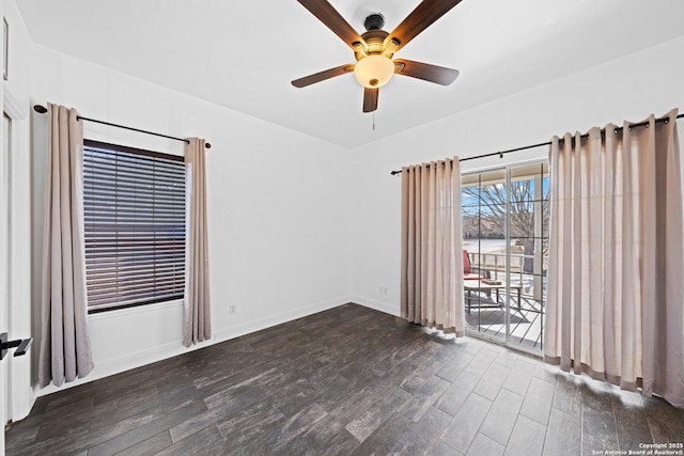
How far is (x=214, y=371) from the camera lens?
2.50 m

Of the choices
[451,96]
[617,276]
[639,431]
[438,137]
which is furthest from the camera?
[438,137]

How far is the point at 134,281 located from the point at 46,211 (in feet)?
2.85

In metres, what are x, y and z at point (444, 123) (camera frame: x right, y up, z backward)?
(1.28, 1.31, -3.41)

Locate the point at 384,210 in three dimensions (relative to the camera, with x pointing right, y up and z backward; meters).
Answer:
(0.64, 0.26, -4.14)

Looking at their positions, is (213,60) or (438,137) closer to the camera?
(213,60)

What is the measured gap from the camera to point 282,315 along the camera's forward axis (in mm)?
3701

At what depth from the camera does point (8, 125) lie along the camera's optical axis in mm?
1840

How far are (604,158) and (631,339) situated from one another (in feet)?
4.79

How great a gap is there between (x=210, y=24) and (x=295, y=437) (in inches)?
112

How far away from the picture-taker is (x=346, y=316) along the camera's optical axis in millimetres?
3895

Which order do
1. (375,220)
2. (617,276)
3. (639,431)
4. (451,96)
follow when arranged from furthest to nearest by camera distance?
(375,220) > (451,96) > (617,276) > (639,431)

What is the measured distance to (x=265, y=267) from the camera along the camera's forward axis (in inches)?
140

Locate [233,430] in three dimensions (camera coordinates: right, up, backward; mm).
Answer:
(-719, -1346, -1804)

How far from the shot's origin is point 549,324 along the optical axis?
99.6 inches

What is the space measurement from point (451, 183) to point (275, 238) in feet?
7.62

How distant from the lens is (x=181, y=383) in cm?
231

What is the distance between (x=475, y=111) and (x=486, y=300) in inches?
91.4

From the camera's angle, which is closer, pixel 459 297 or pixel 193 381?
pixel 193 381

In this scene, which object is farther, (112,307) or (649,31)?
(112,307)

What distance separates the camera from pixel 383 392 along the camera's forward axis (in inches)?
86.5

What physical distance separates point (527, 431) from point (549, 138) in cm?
248

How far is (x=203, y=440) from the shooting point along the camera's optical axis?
1727 millimetres
